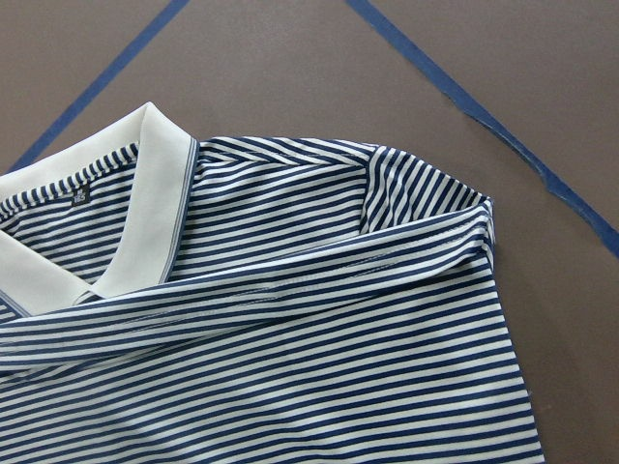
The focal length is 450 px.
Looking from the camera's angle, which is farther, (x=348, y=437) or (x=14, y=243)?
(x=14, y=243)

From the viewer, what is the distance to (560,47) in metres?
0.260

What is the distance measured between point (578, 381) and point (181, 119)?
0.940 feet

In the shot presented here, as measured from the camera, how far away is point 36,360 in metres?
0.288

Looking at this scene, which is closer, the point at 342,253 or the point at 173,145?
the point at 342,253

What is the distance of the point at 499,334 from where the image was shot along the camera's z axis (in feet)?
0.816

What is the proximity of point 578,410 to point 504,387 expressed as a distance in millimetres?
40

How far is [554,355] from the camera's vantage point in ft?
0.801

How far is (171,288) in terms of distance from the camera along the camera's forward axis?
0.907ft

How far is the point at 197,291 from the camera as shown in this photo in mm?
274

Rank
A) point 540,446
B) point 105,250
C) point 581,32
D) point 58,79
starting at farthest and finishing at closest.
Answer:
point 58,79, point 105,250, point 581,32, point 540,446

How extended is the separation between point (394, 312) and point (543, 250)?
0.090 metres

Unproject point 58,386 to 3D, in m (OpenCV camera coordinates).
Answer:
(-0.165, 0.102, 0.292)

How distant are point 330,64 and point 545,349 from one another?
0.692ft

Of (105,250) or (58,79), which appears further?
(58,79)

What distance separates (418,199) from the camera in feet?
0.854

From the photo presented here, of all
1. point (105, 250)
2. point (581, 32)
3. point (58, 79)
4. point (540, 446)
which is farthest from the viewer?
point (58, 79)

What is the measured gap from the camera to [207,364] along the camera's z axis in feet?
0.912

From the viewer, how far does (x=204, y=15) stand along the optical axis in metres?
0.306

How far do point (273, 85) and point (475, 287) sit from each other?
0.581 feet

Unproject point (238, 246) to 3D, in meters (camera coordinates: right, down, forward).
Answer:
(-0.046, 0.010, 0.285)

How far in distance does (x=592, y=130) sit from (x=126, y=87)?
297mm

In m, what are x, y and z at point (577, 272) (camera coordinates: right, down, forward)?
(0.147, 0.023, 0.246)
